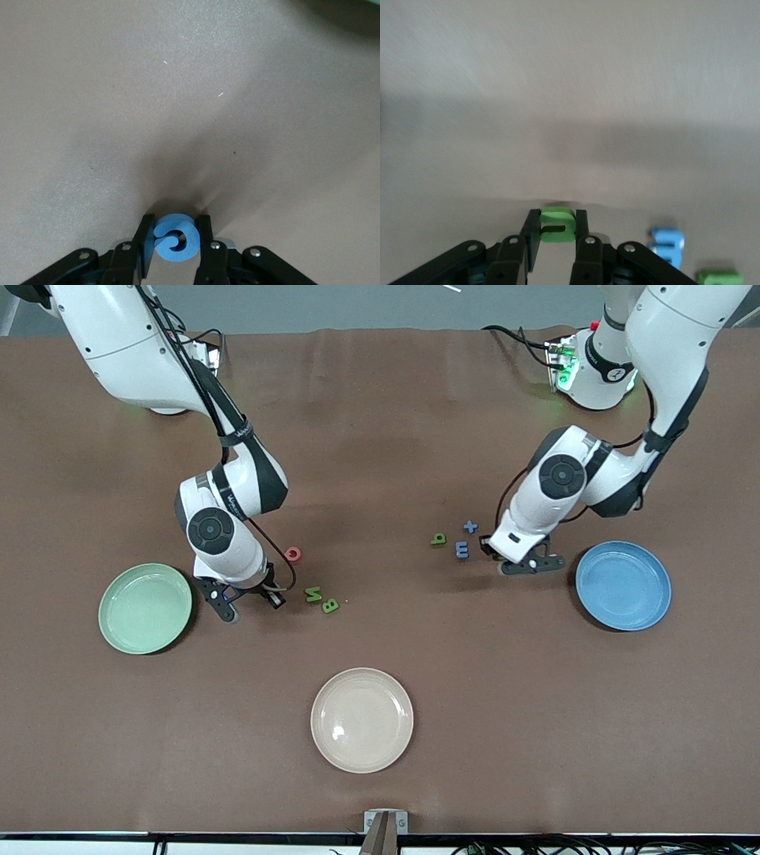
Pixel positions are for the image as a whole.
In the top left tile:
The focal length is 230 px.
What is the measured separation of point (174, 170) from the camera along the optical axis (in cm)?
15.0

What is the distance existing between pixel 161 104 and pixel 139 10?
5.6 cm

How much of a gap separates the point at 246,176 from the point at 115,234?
3.87 inches

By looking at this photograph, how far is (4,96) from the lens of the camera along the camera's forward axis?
14.2cm

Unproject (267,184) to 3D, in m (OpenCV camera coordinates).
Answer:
(0.051, 0.027, 0.153)

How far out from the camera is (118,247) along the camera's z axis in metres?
0.117

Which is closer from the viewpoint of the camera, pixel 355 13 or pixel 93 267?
pixel 93 267

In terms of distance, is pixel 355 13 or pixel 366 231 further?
pixel 366 231

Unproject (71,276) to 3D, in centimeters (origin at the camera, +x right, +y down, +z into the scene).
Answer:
(-5.1, 5.6, 9.6)

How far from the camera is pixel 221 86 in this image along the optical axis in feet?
0.466

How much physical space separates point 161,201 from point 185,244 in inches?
1.26

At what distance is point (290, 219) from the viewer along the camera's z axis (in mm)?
157

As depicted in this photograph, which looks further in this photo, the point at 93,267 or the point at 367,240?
the point at 367,240

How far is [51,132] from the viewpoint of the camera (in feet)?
0.478

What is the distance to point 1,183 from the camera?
151 millimetres

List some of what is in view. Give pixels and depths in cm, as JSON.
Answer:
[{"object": "blue letter", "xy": [173, 238], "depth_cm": 14.5}]

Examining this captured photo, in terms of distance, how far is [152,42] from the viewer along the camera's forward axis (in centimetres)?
13.7

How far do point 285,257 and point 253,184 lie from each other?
0.197 ft
